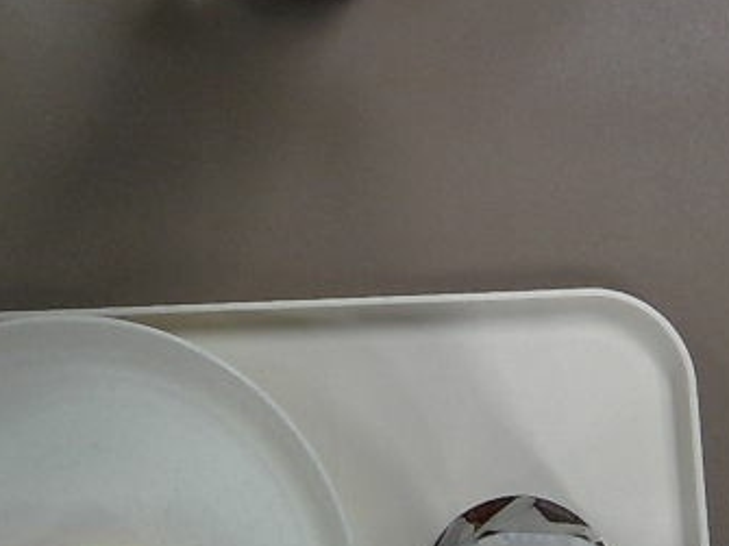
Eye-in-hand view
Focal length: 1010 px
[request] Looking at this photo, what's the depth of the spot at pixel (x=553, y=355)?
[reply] Maybe 13.7 inches.
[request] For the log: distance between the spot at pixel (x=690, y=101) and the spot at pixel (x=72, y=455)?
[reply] They're about 9.9 inches apart.
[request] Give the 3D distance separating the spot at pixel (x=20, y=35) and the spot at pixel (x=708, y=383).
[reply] Close to 11.1 inches.
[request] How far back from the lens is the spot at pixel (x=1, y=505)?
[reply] Approximately 14.0 inches.
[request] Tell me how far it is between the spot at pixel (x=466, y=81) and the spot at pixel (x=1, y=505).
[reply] Around 8.7 inches.
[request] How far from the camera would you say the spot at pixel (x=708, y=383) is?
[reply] About 13.5 inches.
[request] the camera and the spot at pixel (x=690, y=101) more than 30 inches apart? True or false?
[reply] False
